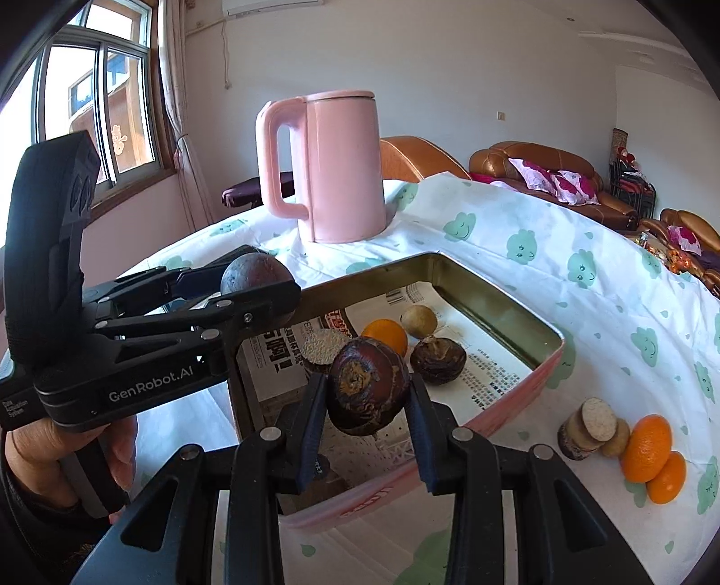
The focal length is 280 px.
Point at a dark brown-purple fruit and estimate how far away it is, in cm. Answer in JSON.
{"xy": [368, 389], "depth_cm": 10.0}
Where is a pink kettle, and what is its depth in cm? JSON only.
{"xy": [333, 127], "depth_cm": 28.8}
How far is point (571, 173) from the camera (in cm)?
203.2
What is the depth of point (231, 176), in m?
1.903
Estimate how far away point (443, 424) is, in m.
0.081
